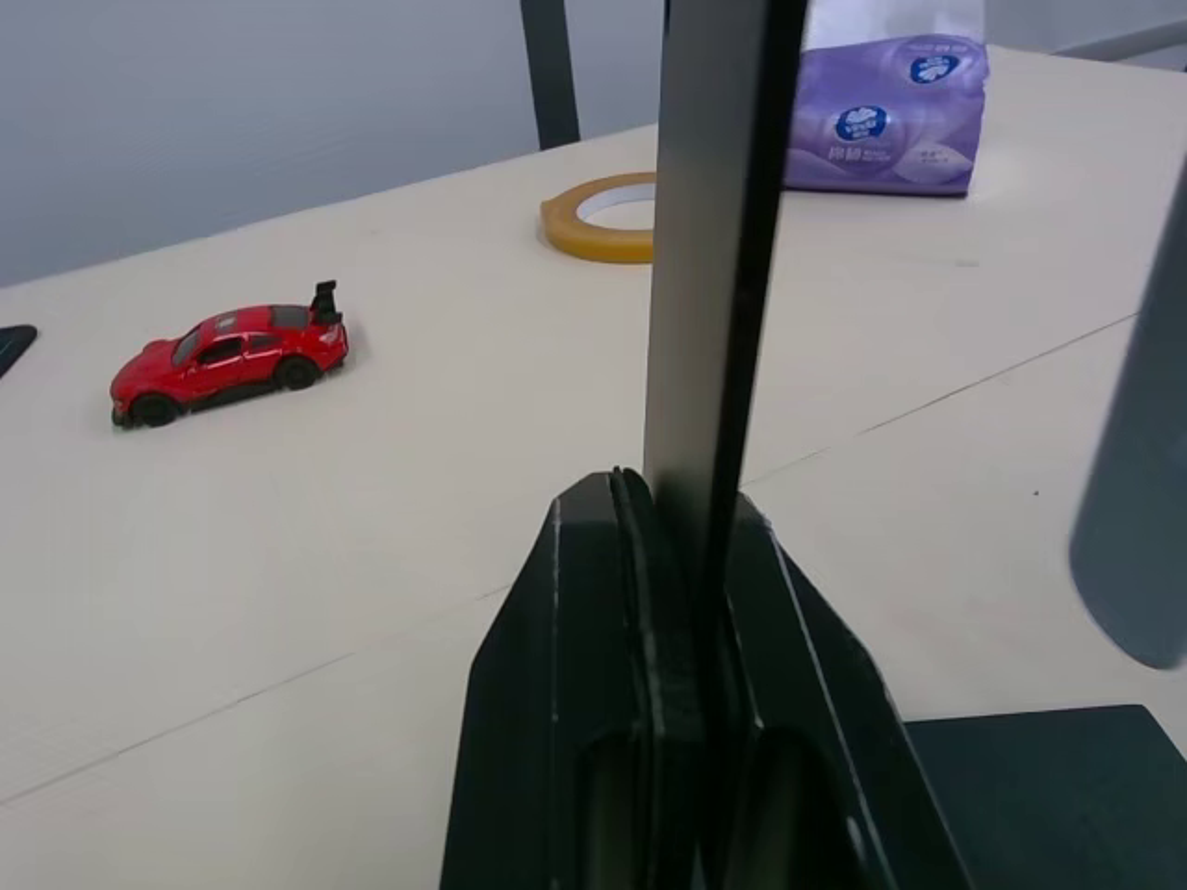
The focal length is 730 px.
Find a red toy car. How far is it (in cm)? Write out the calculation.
Pixel: (262, 347)
Endpoints: (111, 398), (341, 326)
Size in the image = sqrt((341 - 111)^2 + (398 - 326)^2) = 241 px
Actual size ≈ 10.0 cm
Distance = focal length * actual size / size in the image = 730 * 10.0 / 241 = 30.3 cm
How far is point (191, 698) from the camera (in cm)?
19.5
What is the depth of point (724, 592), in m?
0.066
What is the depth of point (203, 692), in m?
0.196
